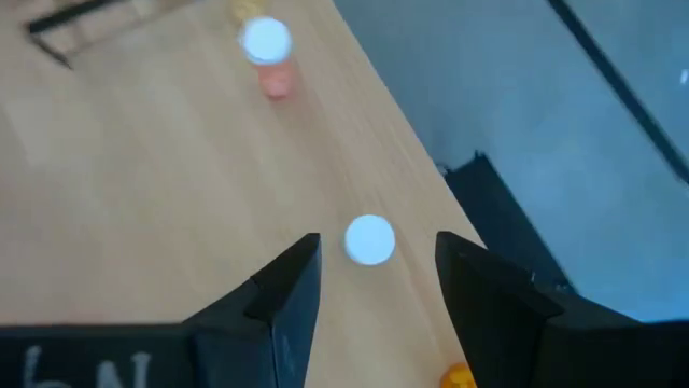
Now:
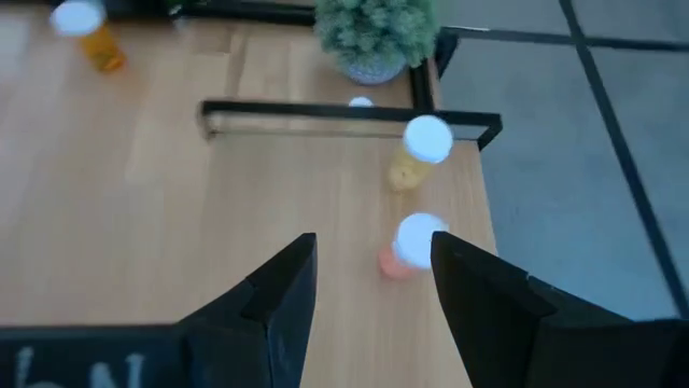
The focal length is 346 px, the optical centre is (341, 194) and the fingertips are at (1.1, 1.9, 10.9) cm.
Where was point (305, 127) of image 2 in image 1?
[148, 10]
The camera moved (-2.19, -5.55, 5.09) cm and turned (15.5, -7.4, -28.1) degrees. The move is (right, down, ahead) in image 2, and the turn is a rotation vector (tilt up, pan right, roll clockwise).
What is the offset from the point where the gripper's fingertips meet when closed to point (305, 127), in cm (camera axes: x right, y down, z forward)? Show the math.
Match in image 1: (148, 10)
Lens distortion: small
Without the rotation = (148, 10) rotated by (-15.5, 7.4, 28.1) degrees = (290, 73)
Shift in y = 73 − 127 = -54 px
Pixels from centre = 73 − 194 = -121 px
Depth = (focal length × move down − pixels from centre × move ahead) / shift = (346 × (-5.55) − (-121) × 5.09) / (-54) = (-1920.3 − (-615.89)) / (-54) = -1304.41 / (-54) = 24.2 cm
Right of the camera = (x − centre x) × depth / focal length = (305 − 341) × 24.2 / 346 = -2.5 cm
Down from the camera = (y − centre y) × depth / focal length = (127 − 194) × 24.2 / 346 = -4.7 cm
From the fingertips = (right, down, depth) − fingertips = (-2.5, -4.7, 24.2) − (1.1, 1.9, 10.9) = (-3.6, -6.6, 13.3) cm
Between the fingers? no
